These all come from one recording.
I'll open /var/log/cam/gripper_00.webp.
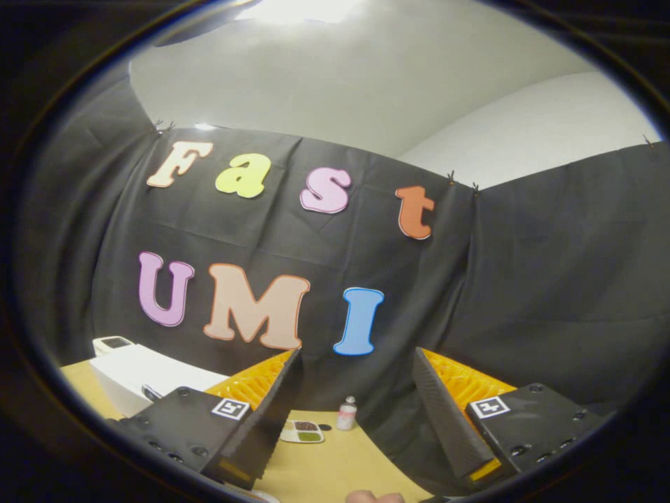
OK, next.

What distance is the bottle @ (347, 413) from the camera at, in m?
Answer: Roughly 0.622 metres
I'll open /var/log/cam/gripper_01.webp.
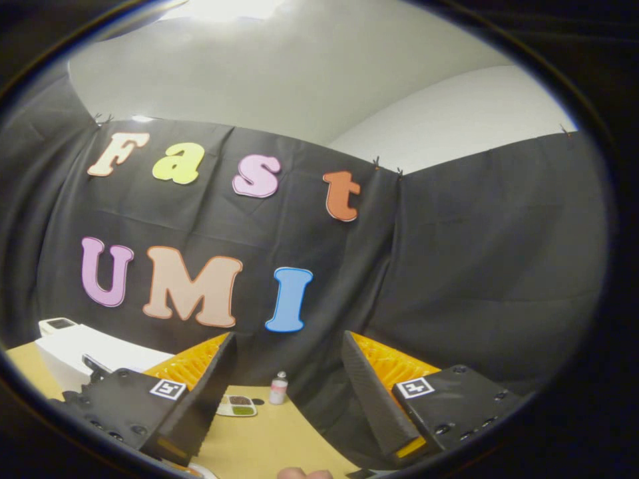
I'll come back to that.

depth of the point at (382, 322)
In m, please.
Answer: Roughly 0.928 metres
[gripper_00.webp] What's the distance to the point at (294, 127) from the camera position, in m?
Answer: Roughly 2.424 metres
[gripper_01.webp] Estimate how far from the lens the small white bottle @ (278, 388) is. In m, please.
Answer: Roughly 0.627 metres
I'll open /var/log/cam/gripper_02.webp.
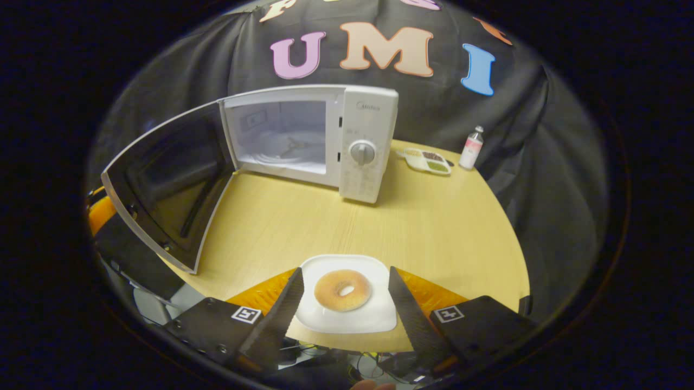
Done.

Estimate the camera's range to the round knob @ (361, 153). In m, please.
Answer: Roughly 0.283 metres
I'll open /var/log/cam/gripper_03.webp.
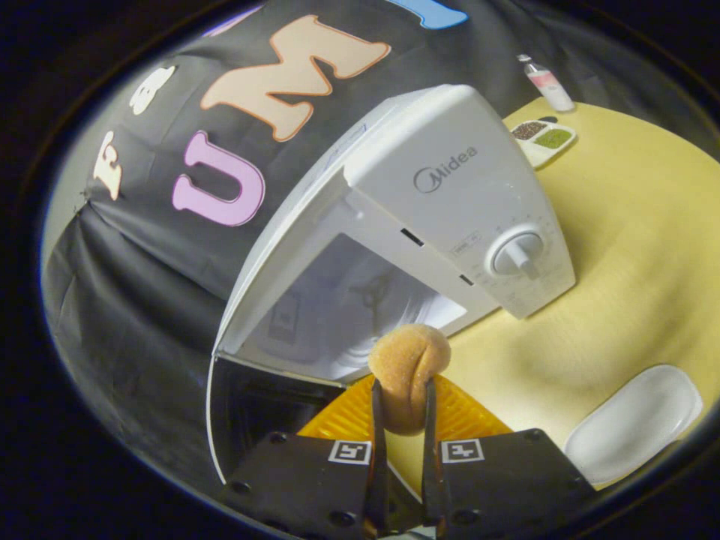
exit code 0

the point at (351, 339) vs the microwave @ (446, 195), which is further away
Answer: The point at (351, 339)
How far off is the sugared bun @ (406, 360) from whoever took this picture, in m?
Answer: Roughly 0.123 metres
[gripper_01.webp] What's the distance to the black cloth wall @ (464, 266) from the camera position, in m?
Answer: Roughly 0.689 metres
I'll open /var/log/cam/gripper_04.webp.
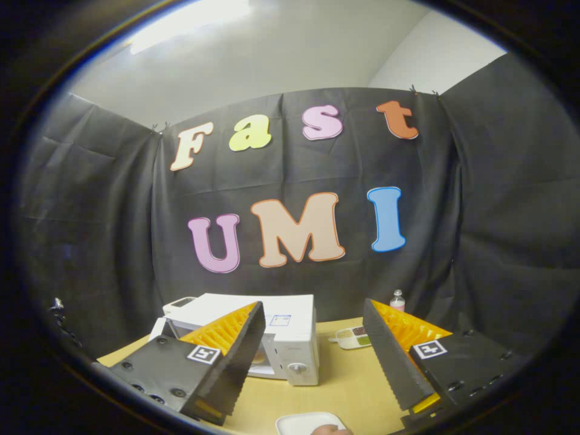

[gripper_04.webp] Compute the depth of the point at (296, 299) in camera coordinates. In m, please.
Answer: Roughly 0.551 metres
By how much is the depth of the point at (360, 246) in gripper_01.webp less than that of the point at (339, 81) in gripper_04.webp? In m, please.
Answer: 1.021 metres
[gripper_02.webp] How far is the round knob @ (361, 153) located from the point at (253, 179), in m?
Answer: Roughly 0.307 metres
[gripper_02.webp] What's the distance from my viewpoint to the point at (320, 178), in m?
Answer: Roughly 0.386 metres
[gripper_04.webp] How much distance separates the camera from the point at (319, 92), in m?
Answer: Roughly 0.891 metres
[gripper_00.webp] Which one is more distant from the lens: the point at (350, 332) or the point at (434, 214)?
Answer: The point at (434, 214)
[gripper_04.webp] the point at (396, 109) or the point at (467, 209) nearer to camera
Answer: The point at (467, 209)
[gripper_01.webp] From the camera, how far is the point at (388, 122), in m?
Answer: Roughly 1.726 metres
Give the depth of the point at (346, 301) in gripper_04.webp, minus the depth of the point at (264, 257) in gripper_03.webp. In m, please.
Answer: 0.626 metres
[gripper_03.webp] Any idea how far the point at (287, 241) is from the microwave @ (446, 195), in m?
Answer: Roughly 0.111 metres
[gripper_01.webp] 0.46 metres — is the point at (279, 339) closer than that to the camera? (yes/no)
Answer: No
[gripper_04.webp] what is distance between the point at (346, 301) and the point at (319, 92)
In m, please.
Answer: Roughly 1.274 metres
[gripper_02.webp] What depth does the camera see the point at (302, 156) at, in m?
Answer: Roughly 0.426 metres
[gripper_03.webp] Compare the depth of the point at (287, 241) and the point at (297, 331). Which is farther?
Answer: The point at (297, 331)
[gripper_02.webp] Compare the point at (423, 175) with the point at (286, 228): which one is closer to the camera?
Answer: The point at (286, 228)
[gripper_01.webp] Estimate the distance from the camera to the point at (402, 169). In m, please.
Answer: Roughly 1.361 metres
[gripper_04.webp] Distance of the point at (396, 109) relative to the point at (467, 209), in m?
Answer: Roughly 0.728 metres
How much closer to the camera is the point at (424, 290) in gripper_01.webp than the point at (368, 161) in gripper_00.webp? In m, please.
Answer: 0.196 metres
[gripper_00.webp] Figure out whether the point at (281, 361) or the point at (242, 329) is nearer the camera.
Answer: The point at (281, 361)
